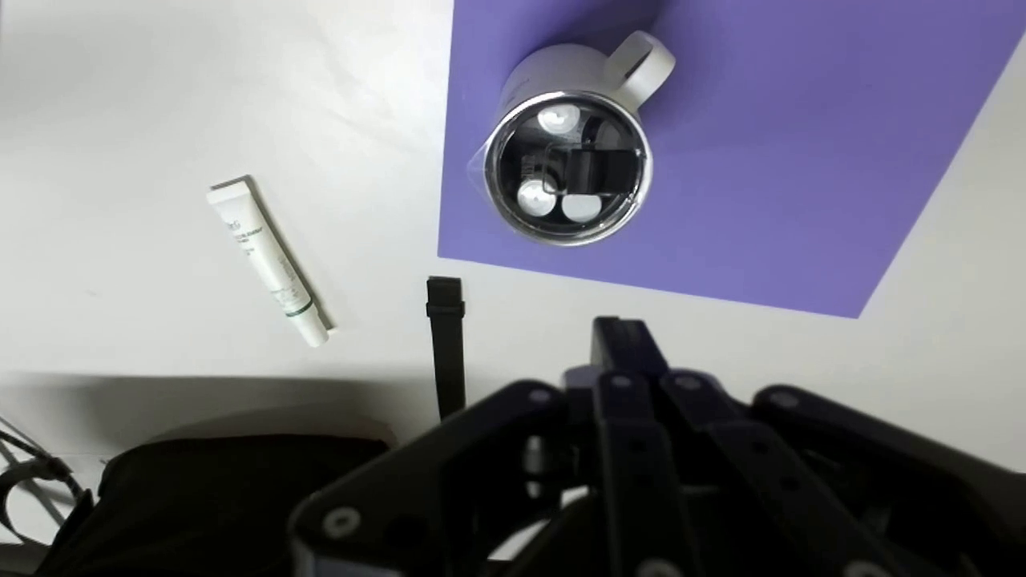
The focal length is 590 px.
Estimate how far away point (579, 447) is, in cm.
12.4
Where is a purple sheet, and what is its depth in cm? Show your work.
Location: (810, 113)
Endpoints: (445, 158), (951, 158)
Span in the image = 951 - 445 = 506 px
True span ~ 33.0 cm
Depth = focal length * true span / span in the image = 590 * 33.0 / 506 = 38.5 cm
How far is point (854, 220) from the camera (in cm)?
40.9
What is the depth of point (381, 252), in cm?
45.0
